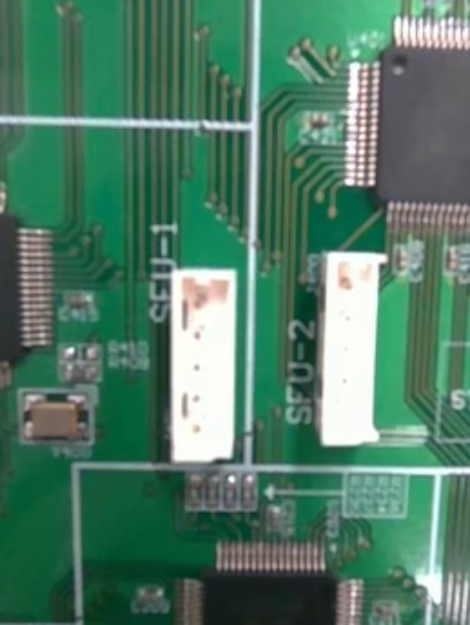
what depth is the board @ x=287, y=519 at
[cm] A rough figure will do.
5 cm
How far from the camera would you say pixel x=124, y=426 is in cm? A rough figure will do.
5 cm
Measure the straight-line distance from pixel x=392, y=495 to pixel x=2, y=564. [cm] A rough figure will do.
3 cm
